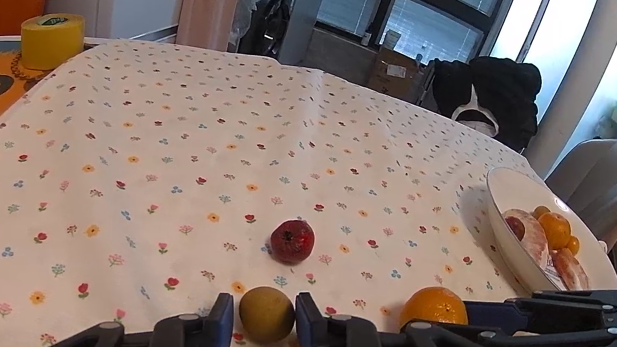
**Moving the yellow tape roll @ x=53, y=41 away from the photo's centre by pulling: which side is the puller on, right or left?**
Left.

**To shift a digital zoom from framing the yellow tape roll @ x=53, y=41 to framing the red fruit @ x=292, y=241, which horizontal direction must the view pan in the image, right or left?**
Right.

**With two side-by-side cameras at this spot, which would have the smaller pixel offset between views: the yellow-green round fruit @ x=268, y=315 or the yellow tape roll @ x=53, y=41?**
The yellow tape roll.

**Which would a tape measure from the camera show a smaller reading for, the yellow tape roll @ x=53, y=41 or the yellow-green round fruit @ x=268, y=315?**
The yellow-green round fruit.

